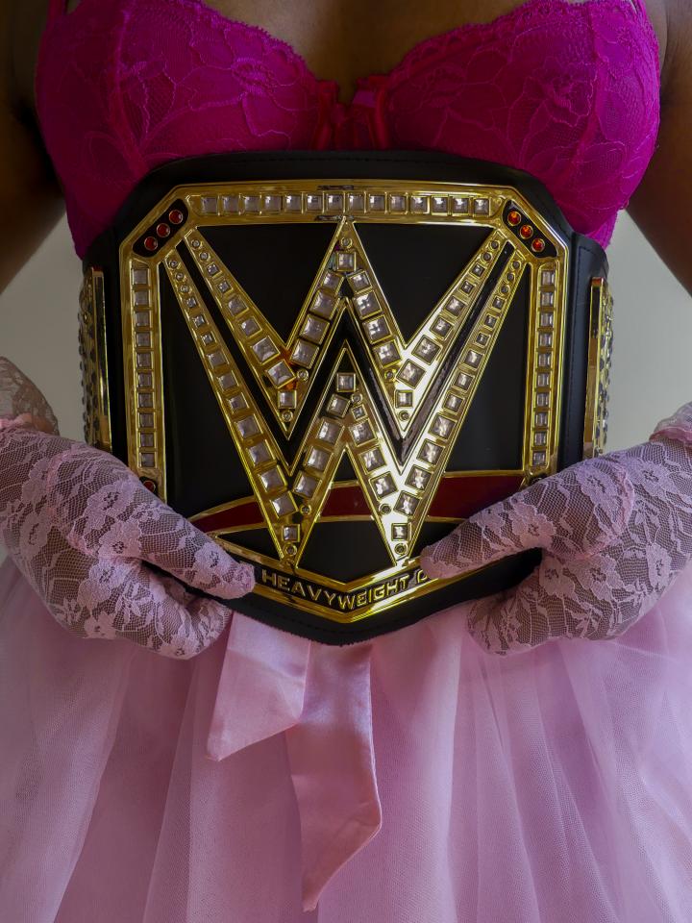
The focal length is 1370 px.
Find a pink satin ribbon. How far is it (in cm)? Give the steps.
Position in the image: (311, 731)
Opposite edges: (251, 618), (349, 858)
Apparent size = sqrt((349 - 251)^2 + (858 - 618)^2) = 259 px
True size: about 14.5 cm
Distance from the camera = focal length * true size / apparent size = 1370 * 14.5 / 259 = 76.7 cm
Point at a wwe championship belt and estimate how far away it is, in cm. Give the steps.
Position in the image: (345, 367)
Opposite edges: (84, 348), (606, 386)
Apparent size = sqrt((606 - 84)^2 + (386 - 348)^2) = 523 px
True size: about 30.0 cm
Distance from the camera = focal length * true size / apparent size = 1370 * 30.0 / 523 = 78.6 cm
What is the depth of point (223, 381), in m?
0.78
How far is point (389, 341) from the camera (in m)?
0.78
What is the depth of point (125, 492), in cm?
75.4
